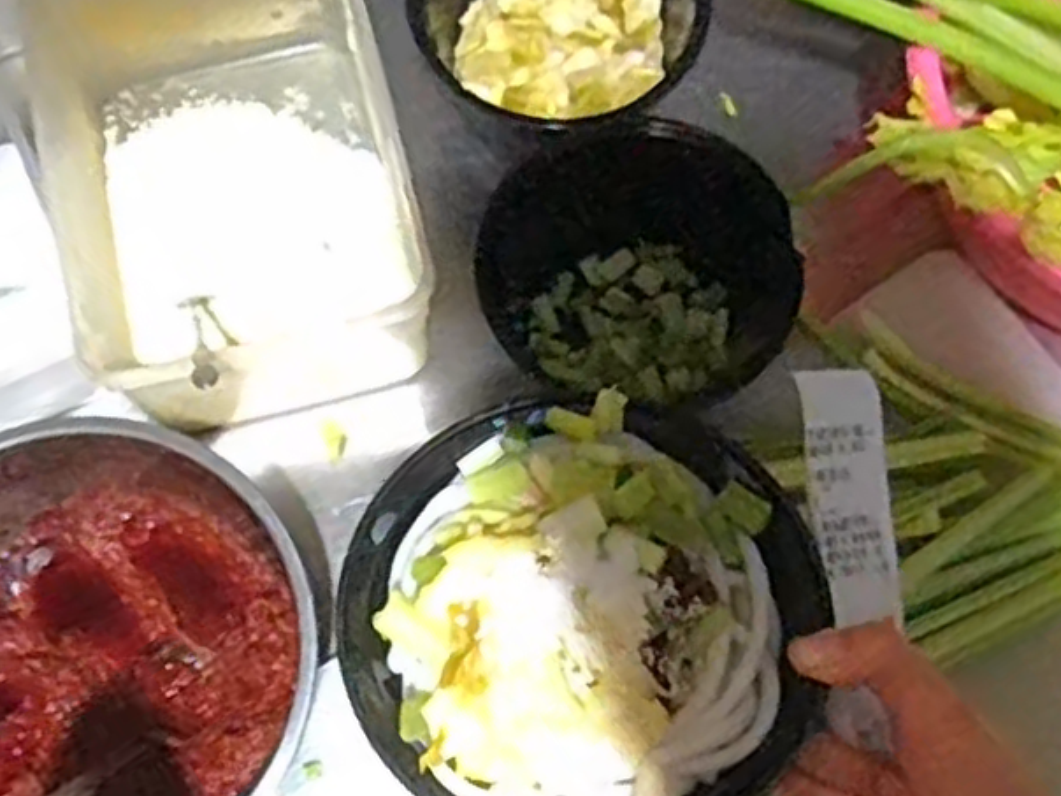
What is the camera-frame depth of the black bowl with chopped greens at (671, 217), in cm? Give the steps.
Edges: (473, 265), (804, 265)
Actual size parallel to the image plane ≈ 19.4 cm
Apparent size = 804 - 473 = 331 px
Focal length ≈ 1070 px
Depth = focal length × actual size / apparent size = 1070 × 19.4 / 331 = 62.7 cm
